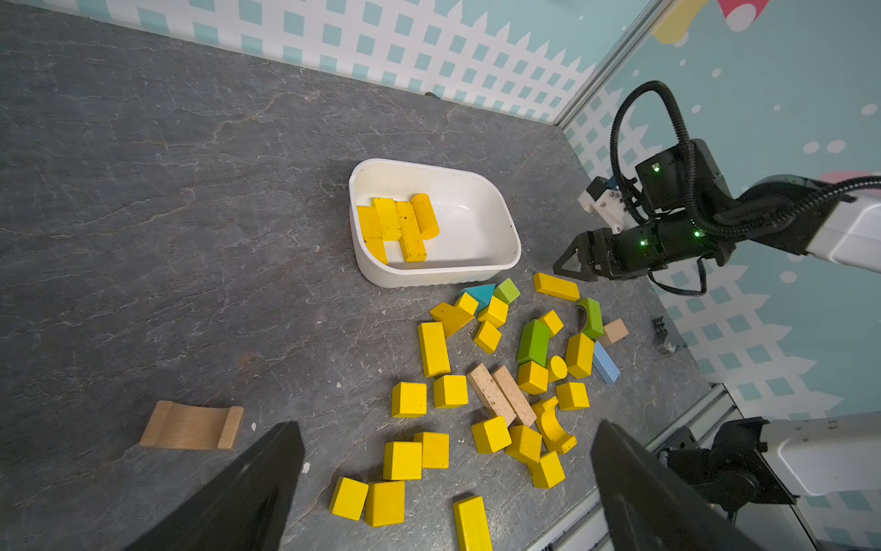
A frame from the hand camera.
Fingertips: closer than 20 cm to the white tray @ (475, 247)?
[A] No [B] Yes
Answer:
[A]
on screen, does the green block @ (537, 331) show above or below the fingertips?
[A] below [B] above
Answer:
[B]
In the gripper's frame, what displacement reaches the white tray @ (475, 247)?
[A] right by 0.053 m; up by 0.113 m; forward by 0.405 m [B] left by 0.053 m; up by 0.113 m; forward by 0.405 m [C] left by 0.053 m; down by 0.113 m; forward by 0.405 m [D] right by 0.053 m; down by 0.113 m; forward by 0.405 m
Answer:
[D]
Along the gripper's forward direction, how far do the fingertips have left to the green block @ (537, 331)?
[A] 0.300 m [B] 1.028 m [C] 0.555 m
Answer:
[A]
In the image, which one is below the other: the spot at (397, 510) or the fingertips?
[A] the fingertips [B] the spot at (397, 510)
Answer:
[B]
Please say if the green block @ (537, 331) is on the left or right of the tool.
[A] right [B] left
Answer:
[A]
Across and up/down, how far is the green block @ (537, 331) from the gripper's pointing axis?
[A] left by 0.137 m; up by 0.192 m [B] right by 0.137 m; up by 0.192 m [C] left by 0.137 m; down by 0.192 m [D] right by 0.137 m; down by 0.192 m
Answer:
[D]
